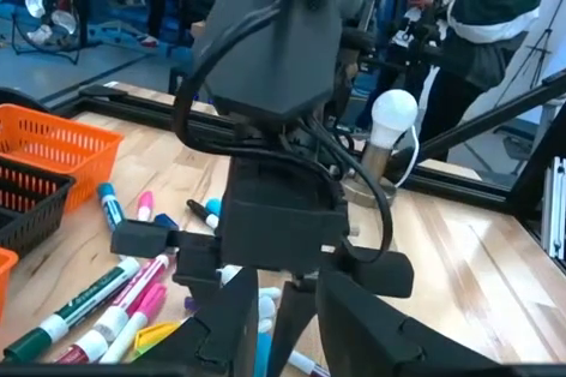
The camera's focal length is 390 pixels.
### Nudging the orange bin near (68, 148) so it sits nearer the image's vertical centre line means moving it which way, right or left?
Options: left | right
right

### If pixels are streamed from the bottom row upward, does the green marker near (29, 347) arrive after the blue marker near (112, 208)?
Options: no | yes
no

